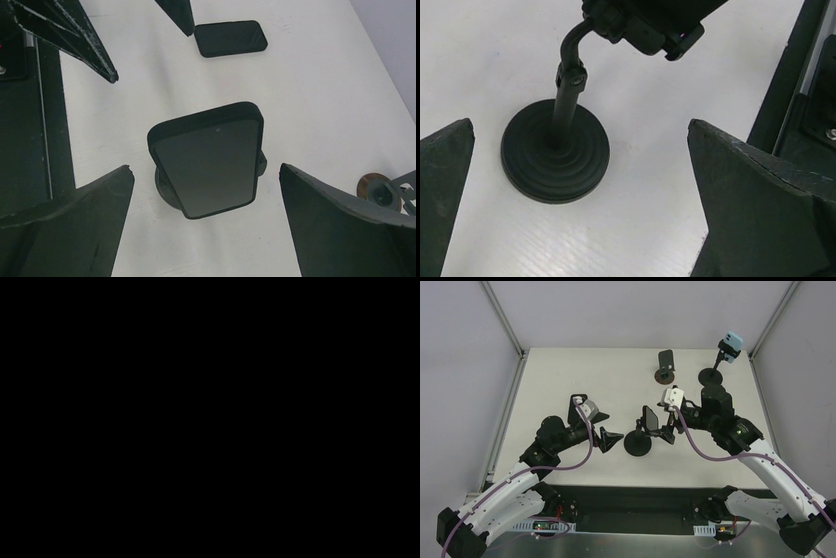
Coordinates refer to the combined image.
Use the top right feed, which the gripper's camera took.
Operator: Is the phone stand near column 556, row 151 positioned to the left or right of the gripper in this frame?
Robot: Left.
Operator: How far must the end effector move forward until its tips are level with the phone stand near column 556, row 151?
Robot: Approx. 9.9 centimeters.
